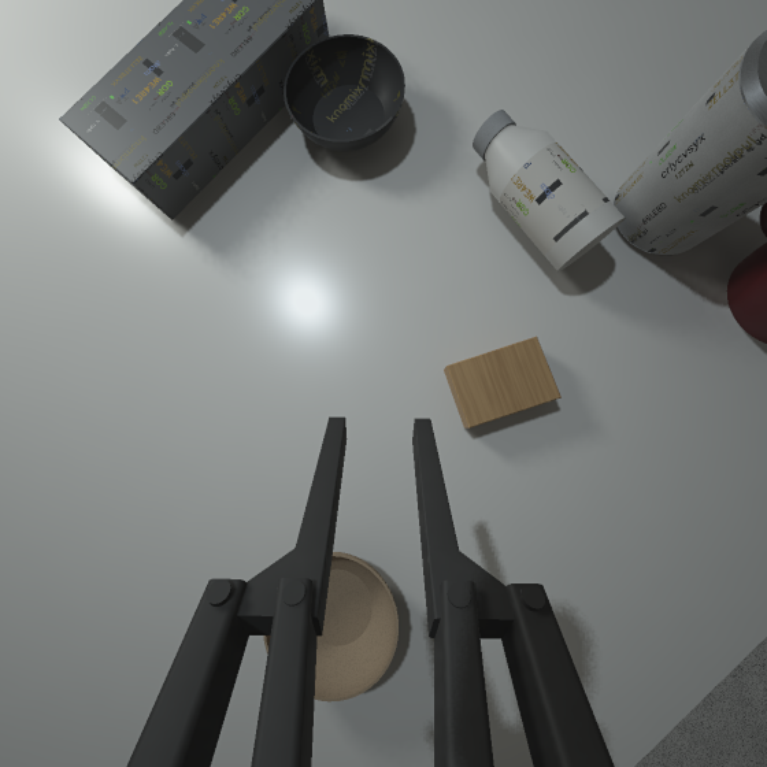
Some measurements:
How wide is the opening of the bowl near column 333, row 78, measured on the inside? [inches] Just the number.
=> 3.6
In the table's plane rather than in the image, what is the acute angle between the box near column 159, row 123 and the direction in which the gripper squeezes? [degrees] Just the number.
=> 50
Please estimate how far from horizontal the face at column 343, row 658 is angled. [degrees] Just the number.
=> 37
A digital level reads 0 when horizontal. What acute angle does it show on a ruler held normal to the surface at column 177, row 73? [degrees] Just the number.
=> 90
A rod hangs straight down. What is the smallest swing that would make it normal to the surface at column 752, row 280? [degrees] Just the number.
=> 82
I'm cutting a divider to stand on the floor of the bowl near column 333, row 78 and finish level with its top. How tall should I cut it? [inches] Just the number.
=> 1.0
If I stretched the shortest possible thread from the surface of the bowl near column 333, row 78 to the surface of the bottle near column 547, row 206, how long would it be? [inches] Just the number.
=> 2.4
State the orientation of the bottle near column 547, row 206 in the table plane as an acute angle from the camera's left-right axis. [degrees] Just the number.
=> 55
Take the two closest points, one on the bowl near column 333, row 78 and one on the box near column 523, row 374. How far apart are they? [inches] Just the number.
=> 7.3
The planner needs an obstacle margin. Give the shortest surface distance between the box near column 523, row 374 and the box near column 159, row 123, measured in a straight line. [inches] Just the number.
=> 10.0
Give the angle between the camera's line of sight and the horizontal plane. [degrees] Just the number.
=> 82
